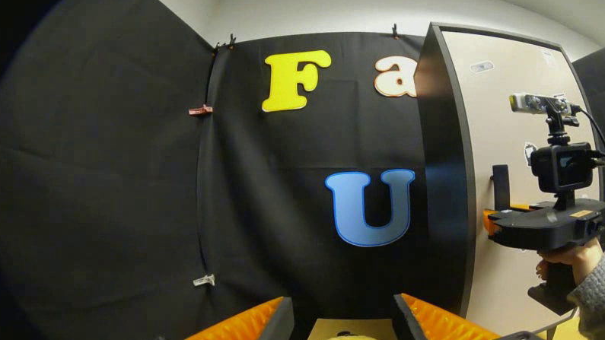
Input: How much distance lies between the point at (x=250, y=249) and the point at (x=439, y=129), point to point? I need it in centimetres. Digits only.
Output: 77.6
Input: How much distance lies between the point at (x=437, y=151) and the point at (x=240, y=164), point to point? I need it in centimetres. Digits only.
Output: 66.4
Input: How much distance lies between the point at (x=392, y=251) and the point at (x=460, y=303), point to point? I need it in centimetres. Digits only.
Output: 46.5
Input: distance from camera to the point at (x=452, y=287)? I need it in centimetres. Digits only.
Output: 39.0
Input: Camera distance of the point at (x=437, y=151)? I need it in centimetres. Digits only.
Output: 53.5
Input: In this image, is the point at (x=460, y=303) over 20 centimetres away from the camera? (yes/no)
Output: Yes
